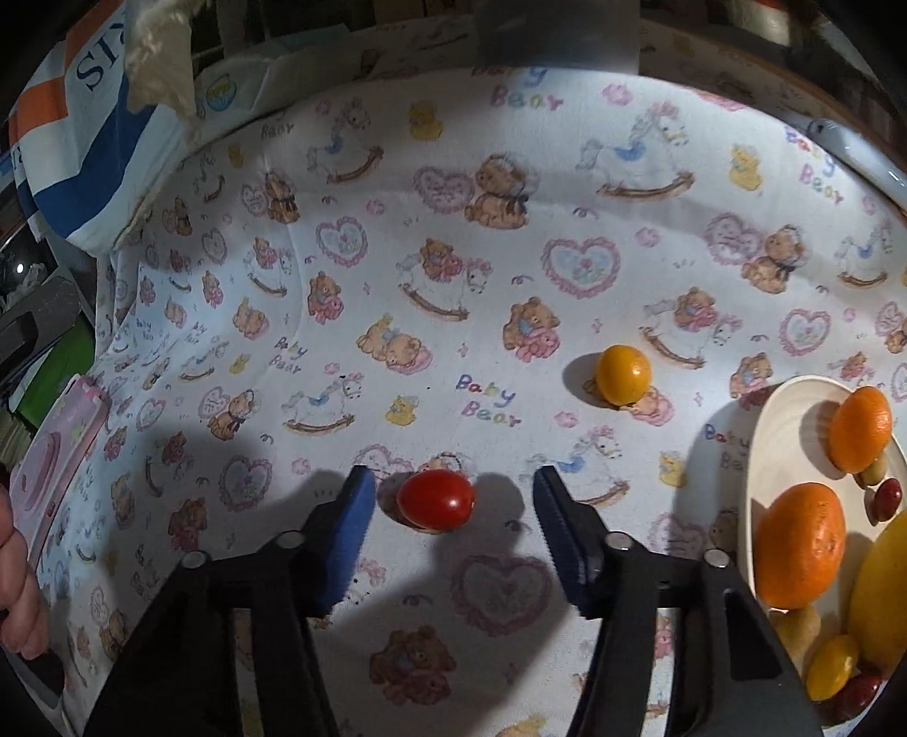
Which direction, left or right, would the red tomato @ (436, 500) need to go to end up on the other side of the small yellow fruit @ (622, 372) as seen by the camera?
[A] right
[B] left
A

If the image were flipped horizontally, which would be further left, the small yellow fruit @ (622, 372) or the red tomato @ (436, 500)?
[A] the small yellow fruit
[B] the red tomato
A

